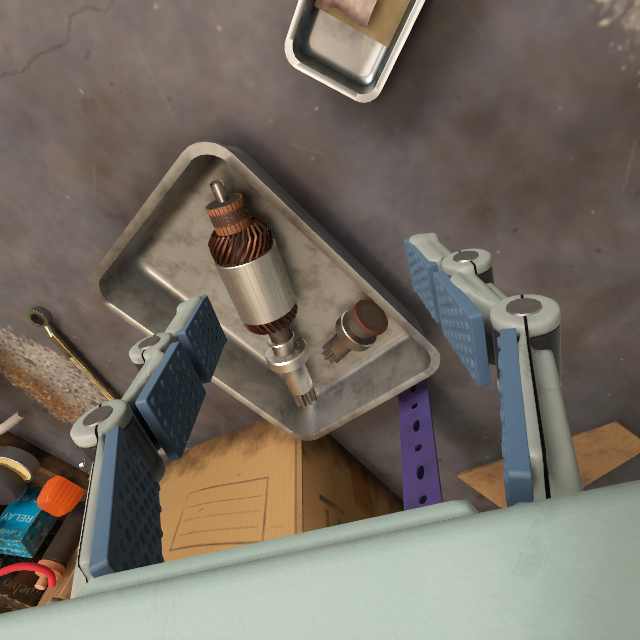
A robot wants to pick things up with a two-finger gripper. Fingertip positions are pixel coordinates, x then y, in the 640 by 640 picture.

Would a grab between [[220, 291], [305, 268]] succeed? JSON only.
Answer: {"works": true}

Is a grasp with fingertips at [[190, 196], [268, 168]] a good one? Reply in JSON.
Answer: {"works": false, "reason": "off_balance"}

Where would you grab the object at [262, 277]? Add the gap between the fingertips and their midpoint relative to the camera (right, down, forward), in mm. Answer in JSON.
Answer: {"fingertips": [[214, 263], [291, 246]], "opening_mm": 72, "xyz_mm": [-58, -55, 358]}

